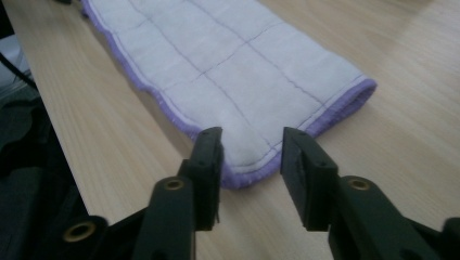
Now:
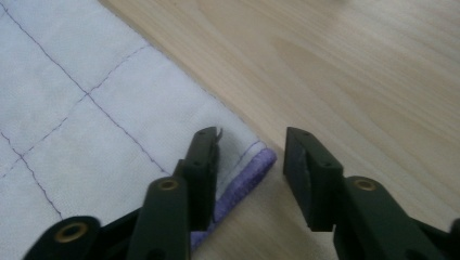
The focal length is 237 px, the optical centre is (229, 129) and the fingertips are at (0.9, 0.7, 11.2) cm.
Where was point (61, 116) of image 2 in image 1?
[229, 53]
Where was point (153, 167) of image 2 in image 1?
[291, 85]
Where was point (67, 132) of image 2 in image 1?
[235, 60]
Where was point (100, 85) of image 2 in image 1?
[255, 38]
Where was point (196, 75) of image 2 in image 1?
[319, 39]
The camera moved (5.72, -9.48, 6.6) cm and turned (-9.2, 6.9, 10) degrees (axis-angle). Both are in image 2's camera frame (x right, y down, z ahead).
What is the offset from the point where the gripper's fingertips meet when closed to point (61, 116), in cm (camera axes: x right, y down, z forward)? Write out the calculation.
Match in image 1: (229, 53)
Lens distortion: small
With the camera's turn undone = (229, 53) rotated by (9.2, -6.9, -10) degrees = (182, 11)
Shift in x = 182 - 61 = 121 px
Pixels from centre = 182 - 229 = -47 px
Depth = (focal length * move right - pixels from centre * move ahead) / shift = (237 * 5.72 - (-47) * 6.6) / 121 = (1355.64 - (-310.2)) / 121 = 1665.84 / 121 = 13.8 cm
Right of the camera = (x - centre x) * depth / focal length = (61 - 229) * 13.8 / 237 = -9.8 cm
Down from the camera = (y - centre y) * depth / focal length = (116 - 129) * 13.8 / 237 = -0.8 cm
From the fingertips = (right, down, depth) - fingertips = (-9.8, -0.8, 13.8) - (0.9, 0.7, 11.2) = (-10.7, -1.5, 2.6) cm
Is that point where the fingertips would close? no
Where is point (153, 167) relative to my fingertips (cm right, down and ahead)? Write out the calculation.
Match in image 1: (291, 85)
Lens distortion: small
With the camera's turn undone = (291, 85) rotated by (9.2, -6.9, -10) degrees = (251, 38)
Shift in y = 38 - 167 = -129 px
Pixels from centre = 38 - 129 = -91 px
Depth = (focal length * move down - pixels from centre * move ahead) / shift = (237 * (-9.48) - (-91) * 6.6) / (-129) = (-2246.76 - (-600.6)) / (-129) = -1646.16 / (-129) = 12.8 cm
Right of the camera = (x - centre x) * depth / focal length = (153 - 229) * 12.8 / 237 = -4.1 cm
Down from the camera = (y - centre y) * depth / focal length = (167 - 129) * 12.8 / 237 = 2.1 cm
From the fingertips = (right, down, depth) - fingertips = (-4.1, 2.1, 12.8) - (0.9, 0.7, 11.2) = (-5.0, 1.4, 1.6) cm
Is that point where the fingertips would close? no
